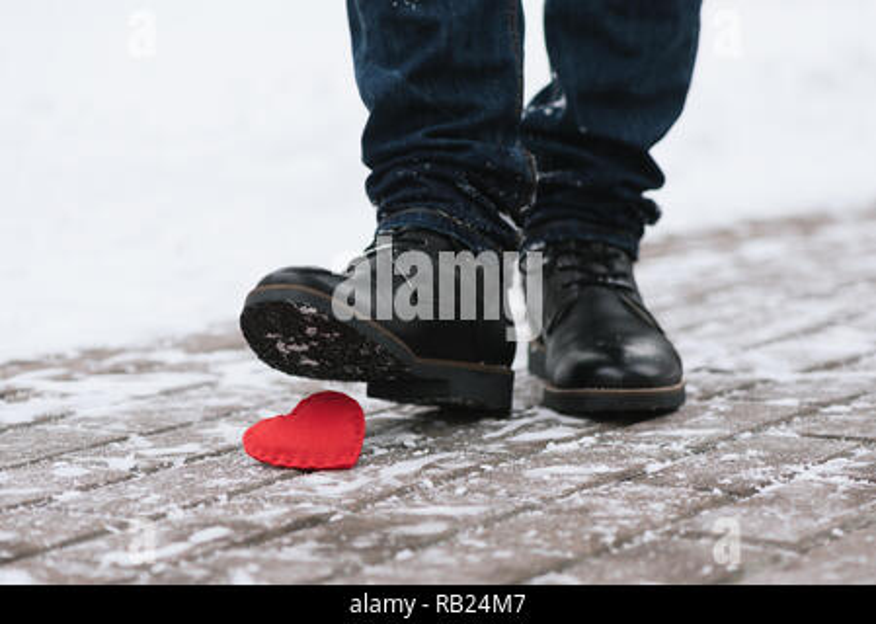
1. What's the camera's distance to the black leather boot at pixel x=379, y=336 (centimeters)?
143.8 cm or so.
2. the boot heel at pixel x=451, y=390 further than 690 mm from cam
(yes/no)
yes
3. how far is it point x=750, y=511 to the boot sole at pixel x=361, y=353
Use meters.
0.335 m or so.
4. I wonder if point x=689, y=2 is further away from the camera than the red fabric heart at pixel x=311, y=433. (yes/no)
yes
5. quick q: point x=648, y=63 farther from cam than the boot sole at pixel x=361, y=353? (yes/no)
yes
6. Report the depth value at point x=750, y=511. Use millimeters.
Maybe 1283 mm.
